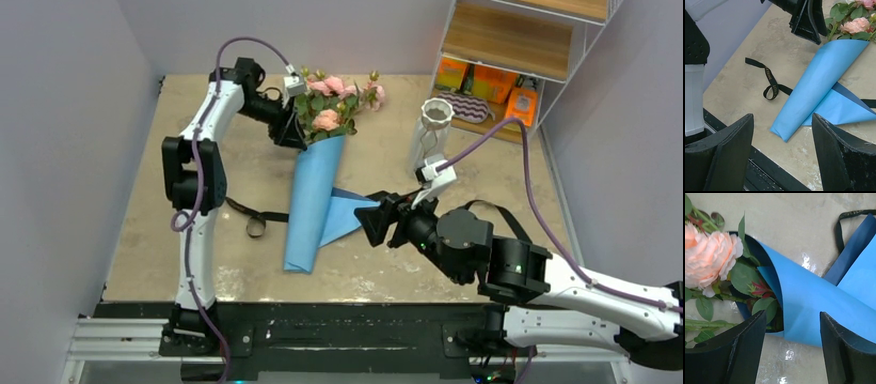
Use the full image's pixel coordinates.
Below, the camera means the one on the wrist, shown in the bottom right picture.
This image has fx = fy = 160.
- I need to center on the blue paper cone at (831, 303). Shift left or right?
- Pretty sure it's right.
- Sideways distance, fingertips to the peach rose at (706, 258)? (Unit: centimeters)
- About 8.1 cm left.
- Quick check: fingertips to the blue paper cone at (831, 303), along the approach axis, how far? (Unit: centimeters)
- Approx. 4.3 cm.
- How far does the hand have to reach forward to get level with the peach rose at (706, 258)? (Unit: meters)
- I'd say 0.038 m.
